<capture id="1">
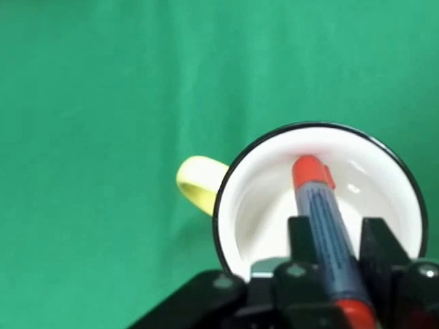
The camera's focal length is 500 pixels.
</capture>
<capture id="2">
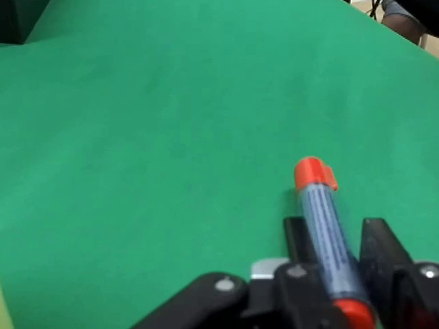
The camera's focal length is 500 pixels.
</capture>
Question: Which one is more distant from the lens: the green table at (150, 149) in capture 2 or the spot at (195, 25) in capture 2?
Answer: Of the green table at (150, 149) in capture 2 and the spot at (195, 25) in capture 2, the camera is farther from the spot at (195, 25) in capture 2.

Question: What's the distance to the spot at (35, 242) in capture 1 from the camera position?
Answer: The camera depth at the spot at (35, 242) in capture 1 is 12.7 inches.

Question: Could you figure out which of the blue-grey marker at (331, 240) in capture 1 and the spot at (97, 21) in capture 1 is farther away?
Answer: Looking at the blue-grey marker at (331, 240) in capture 1 and the spot at (97, 21) in capture 1, the one further back is the spot at (97, 21) in capture 1.

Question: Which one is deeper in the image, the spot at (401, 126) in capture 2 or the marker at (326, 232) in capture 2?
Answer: Checking the marker at (326, 232) in capture 2 against the spot at (401, 126) in capture 2, the farther from the camera turns out to be the spot at (401, 126) in capture 2.

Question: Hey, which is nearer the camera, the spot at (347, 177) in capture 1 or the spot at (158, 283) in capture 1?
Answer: Comparing the spot at (347, 177) in capture 1 and the spot at (158, 283) in capture 1, the smaller distance from the camera belongs to the spot at (347, 177) in capture 1.

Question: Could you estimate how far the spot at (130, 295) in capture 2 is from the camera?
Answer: Seen from the camera, the spot at (130, 295) in capture 2 lies at a depth of 8.2 inches.

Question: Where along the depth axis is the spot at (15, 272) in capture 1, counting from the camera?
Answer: Looking through the camera, the spot at (15, 272) in capture 1 is about 12.5 inches away.

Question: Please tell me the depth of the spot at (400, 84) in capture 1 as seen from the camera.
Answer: From where the picture was taken, the spot at (400, 84) in capture 1 is about 13.1 inches away.

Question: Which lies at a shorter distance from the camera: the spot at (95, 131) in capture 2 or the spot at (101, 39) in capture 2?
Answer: The nearer to the camera, of the spot at (95, 131) in capture 2 and the spot at (101, 39) in capture 2, is the spot at (95, 131) in capture 2.

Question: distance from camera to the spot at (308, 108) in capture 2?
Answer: Along the camera's viewing axis, the spot at (308, 108) in capture 2 is 13.1 inches out.

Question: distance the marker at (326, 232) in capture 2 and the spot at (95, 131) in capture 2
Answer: distance from the marker at (326, 232) in capture 2 to the spot at (95, 131) in capture 2 is roughly 6.6 inches

